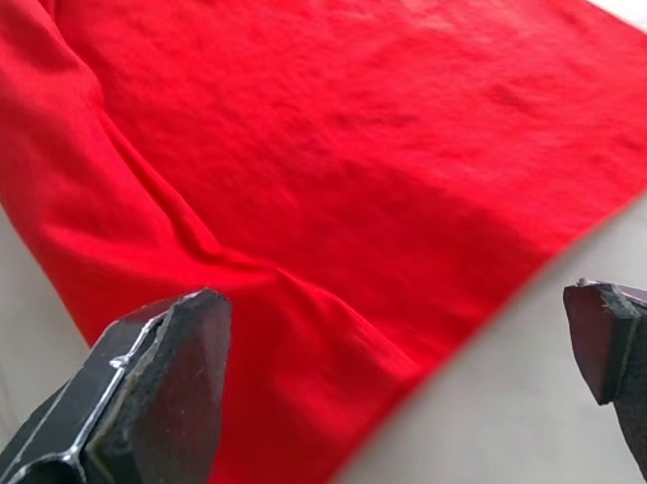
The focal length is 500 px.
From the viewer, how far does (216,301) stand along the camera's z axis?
0.093m

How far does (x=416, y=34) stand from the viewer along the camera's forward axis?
222 mm

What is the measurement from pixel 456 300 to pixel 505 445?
0.042m

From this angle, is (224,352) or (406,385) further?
(406,385)

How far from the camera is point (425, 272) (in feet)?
0.501

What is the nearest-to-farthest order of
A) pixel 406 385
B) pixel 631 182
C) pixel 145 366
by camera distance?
pixel 145 366, pixel 406 385, pixel 631 182

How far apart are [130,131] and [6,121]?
41mm

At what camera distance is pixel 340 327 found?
137 mm

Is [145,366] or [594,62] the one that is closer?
[145,366]

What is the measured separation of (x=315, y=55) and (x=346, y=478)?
0.172 m

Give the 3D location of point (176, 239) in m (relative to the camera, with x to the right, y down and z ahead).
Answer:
(-0.047, -0.001, 0.163)

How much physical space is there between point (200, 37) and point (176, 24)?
1.5 cm

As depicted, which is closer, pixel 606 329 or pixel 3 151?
pixel 606 329

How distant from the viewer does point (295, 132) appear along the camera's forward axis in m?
0.193

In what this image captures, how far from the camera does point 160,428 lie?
0.217ft

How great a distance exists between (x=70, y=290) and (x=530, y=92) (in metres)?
0.182

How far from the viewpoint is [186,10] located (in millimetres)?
235

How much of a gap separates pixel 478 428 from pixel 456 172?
8.9 centimetres

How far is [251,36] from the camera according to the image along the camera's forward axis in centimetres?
22.8

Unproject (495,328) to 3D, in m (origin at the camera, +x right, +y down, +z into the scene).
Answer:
(0.048, 0.024, 0.136)

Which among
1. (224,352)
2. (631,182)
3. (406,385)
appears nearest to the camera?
(224,352)

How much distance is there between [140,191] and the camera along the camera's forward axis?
0.566 feet

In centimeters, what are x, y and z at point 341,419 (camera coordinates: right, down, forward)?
(0.4, 4.4, 12.3)
